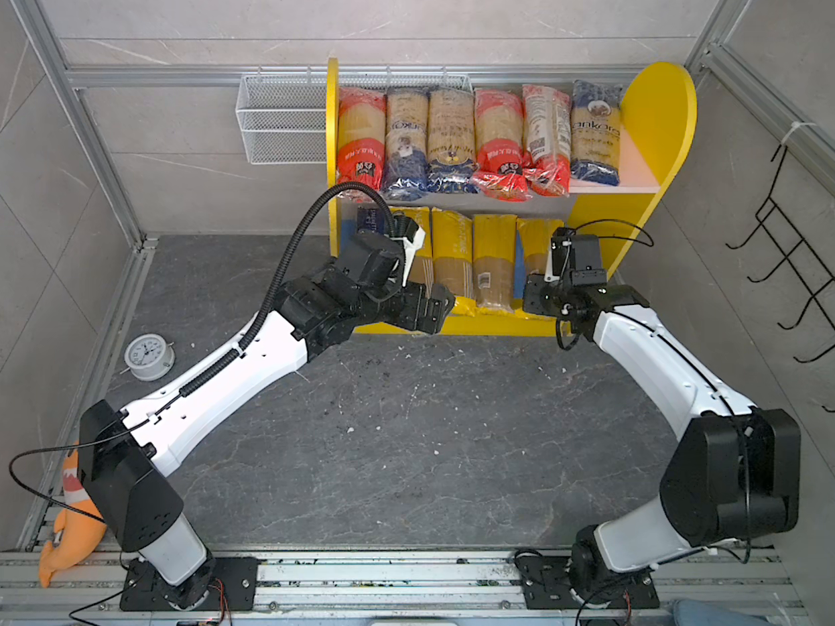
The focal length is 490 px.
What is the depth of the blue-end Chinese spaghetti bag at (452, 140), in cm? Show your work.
Physical size ≈ 7.6 cm
Edge pixels: (427, 140), (476, 140)
Size in pixels = 476 − 427 = 49 px
Depth = focal length × physical size ÷ size in pixels = 490 × 7.6 ÷ 49 = 76.0 cm
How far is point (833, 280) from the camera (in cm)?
67.5
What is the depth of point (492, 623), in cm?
72.2
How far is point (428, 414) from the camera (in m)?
0.933
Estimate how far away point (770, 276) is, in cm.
78.3
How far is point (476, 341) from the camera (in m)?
1.035
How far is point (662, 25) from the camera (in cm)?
87.8
